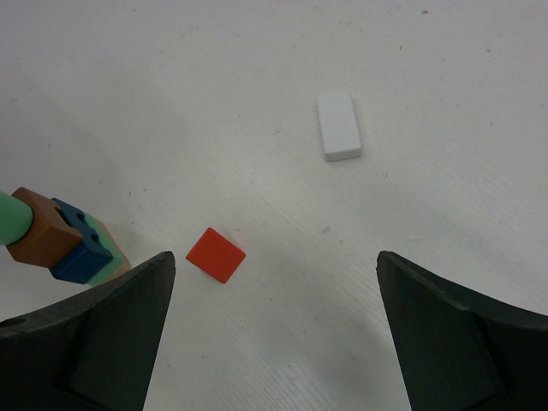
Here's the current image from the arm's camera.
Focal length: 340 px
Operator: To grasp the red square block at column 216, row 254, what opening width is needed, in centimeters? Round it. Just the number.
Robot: 4
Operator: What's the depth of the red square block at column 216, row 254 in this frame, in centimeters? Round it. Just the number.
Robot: 26
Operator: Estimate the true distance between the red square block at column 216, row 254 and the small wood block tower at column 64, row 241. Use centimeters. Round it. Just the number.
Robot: 10
